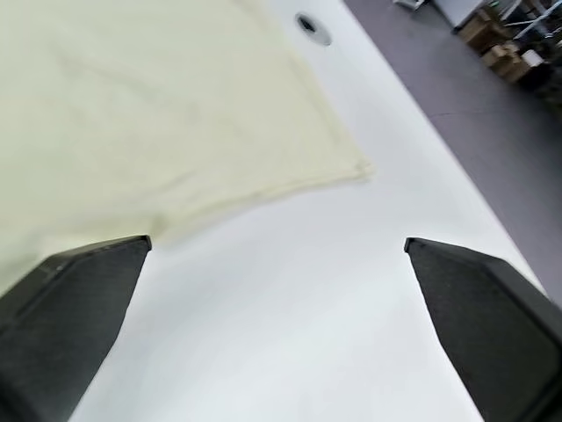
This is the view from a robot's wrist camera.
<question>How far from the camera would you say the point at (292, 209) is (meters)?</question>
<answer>0.213 m.</answer>
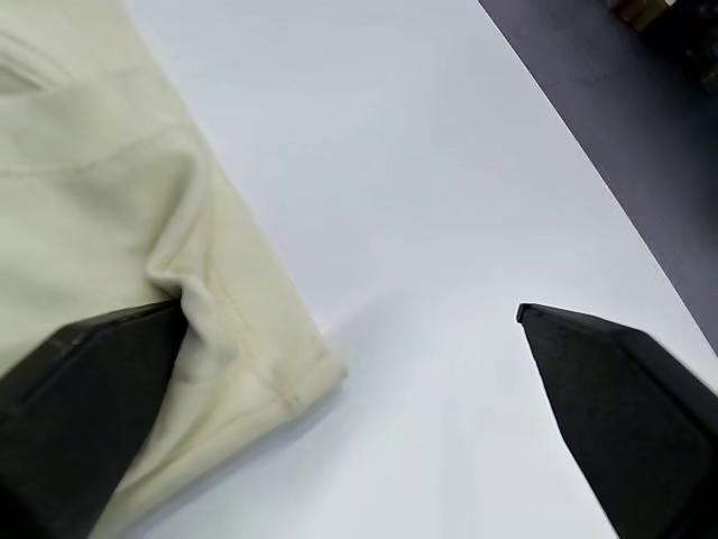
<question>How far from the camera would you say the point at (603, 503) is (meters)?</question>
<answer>0.067 m.</answer>
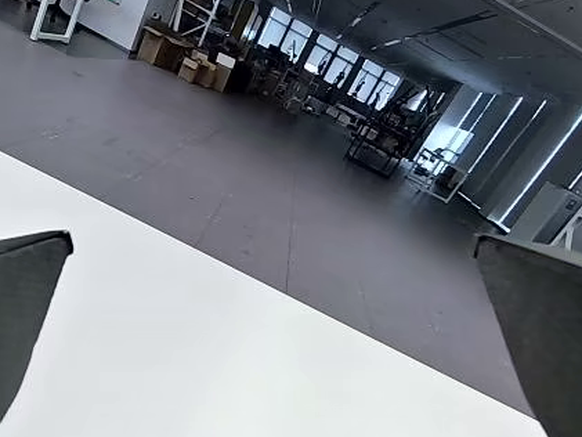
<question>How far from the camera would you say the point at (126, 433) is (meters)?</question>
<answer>0.218 m.</answer>
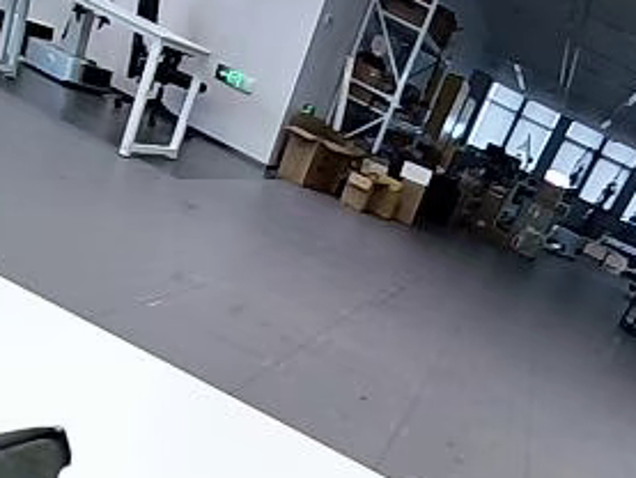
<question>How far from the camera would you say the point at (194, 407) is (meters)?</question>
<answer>0.412 m.</answer>
